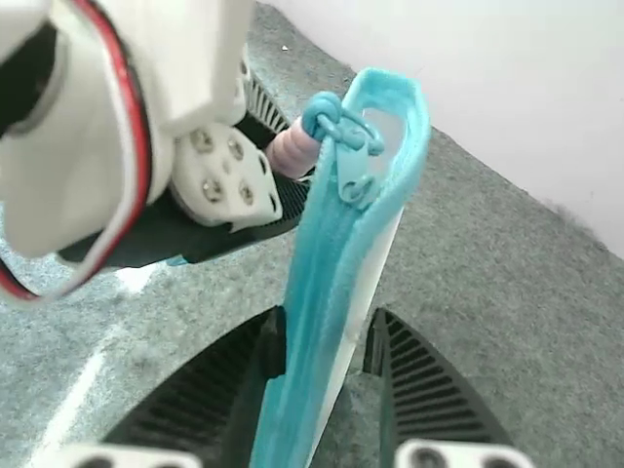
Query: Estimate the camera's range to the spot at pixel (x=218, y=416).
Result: about 0.084 metres
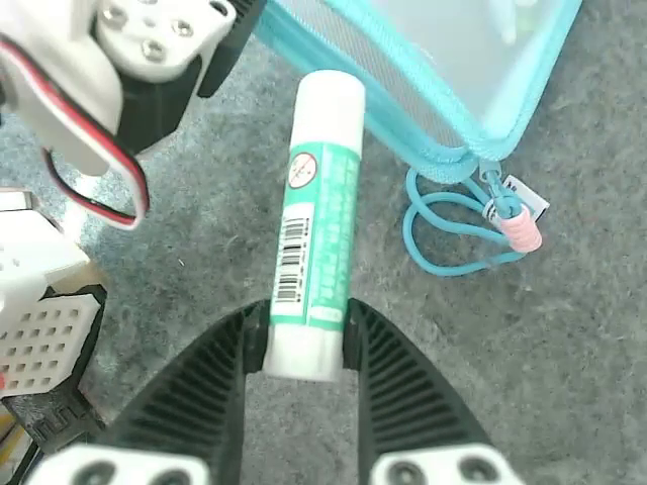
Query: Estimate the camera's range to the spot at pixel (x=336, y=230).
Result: about 0.133 metres
